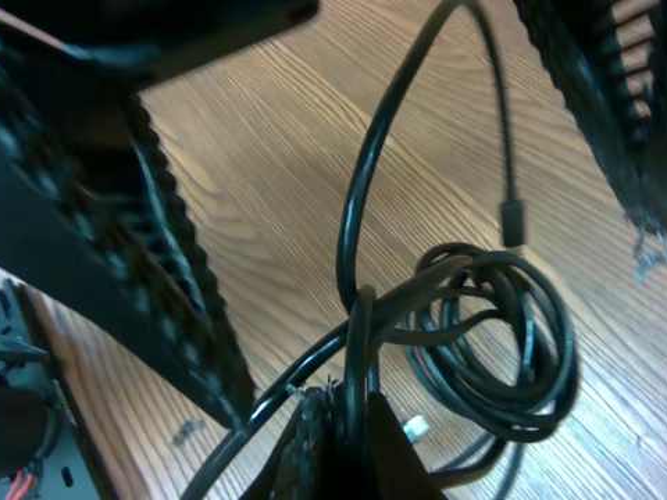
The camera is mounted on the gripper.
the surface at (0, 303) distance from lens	0.43 m
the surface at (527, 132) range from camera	0.41 m
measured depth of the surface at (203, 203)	0.45 m
